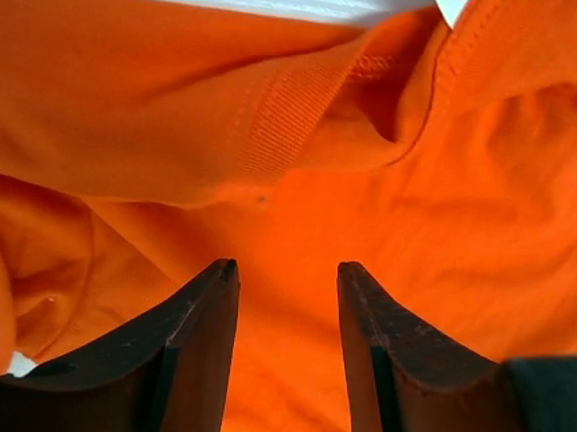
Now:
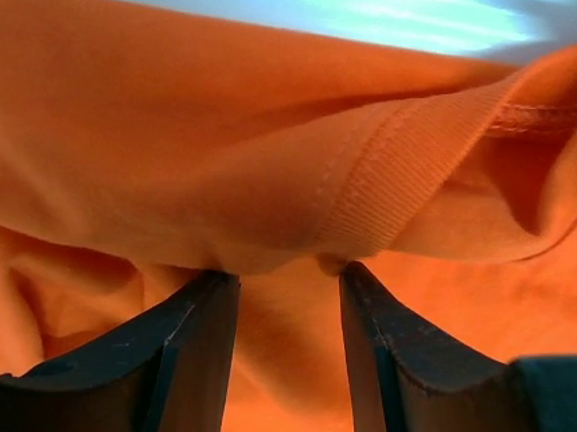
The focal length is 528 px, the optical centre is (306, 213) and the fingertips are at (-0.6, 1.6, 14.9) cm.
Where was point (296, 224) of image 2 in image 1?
[219, 157]
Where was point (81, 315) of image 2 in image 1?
[41, 255]
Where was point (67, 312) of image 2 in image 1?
[29, 254]
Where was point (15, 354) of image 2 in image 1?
out of view
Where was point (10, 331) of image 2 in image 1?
out of view
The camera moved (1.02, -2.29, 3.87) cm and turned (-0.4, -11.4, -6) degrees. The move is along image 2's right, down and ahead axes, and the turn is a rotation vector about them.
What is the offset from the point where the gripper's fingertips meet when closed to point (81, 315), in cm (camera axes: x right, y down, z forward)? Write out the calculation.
Same point in image 1: (41, 255)
Lens distortion: small
Corrected for the turn = (41, 255) rotated by (0.4, 11.4, 6) degrees = (159, 228)
Parallax in y = 228 - 315 = -87 px
Pixels from centre = 228 - 213 = 15 px
Depth = (focal length * move down - pixels from centre * move ahead) / parallax = (528 * (-2.29) - 15 * 3.87) / (-87) = (-1209.12 - 58.05) / (-87) = -1267.17 / (-87) = 14.6 cm
Right of the camera = (x - centre x) * depth / focal length = (81 - 306) * 14.6 / 528 = -6.2 cm
Down from the camera = (y - centre y) * depth / focal length = (315 - 213) * 14.6 / 528 = 2.8 cm
Offset = (right, down, depth) - fingertips = (-6.2, 2.8, 14.6) - (-0.6, 1.6, 14.9) = (-5.6, 1.2, -0.3) cm
If I closed now, would that point be between the fingertips? no
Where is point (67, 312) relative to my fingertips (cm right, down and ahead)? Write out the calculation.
Same point in image 1: (29, 254)
Lens distortion: small
Corrected for the turn = (29, 254) rotated by (0.4, 11.4, 6) degrees = (149, 226)
Parallax in y = 226 - 312 = -86 px
Pixels from centre = 226 - 213 = 13 px
Depth = (focal length * move down - pixels from centre * move ahead) / parallax = (528 * (-2.29) - 13 * 3.87) / (-86) = (-1209.12 - 50.31) / (-86) = -1259.43 / (-86) = 14.6 cm
Right of the camera = (x - centre x) * depth / focal length = (67 - 306) * 14.6 / 528 = -6.6 cm
Down from the camera = (y - centre y) * depth / focal length = (312 - 213) * 14.6 / 528 = 2.7 cm
Offset = (right, down, depth) - fingertips = (-6.6, 2.7, 14.6) - (-0.6, 1.6, 14.9) = (-6.0, 1.1, -0.3) cm
If I closed now, would that point be between the fingertips? no
